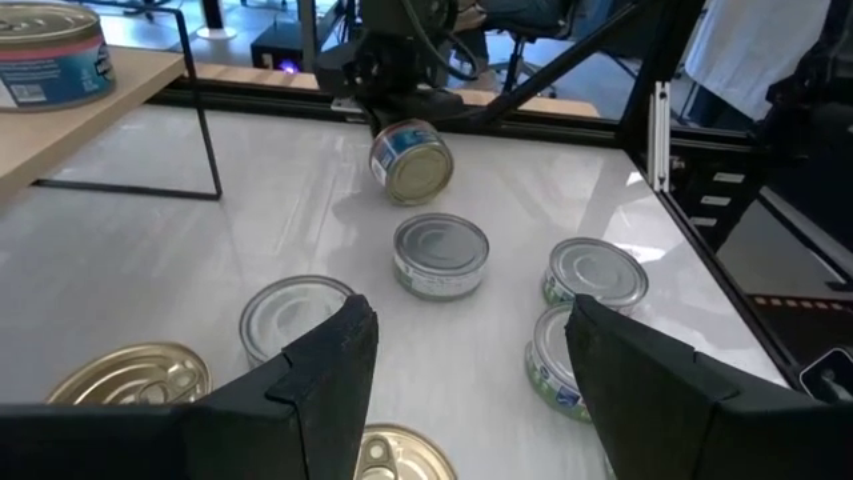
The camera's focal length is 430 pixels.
### I'm about to grab the blue-labelled tin. How wide is it? A rough figure will do. Tell me briefly.
Width-wise, the blue-labelled tin comes in at 0.08 m.

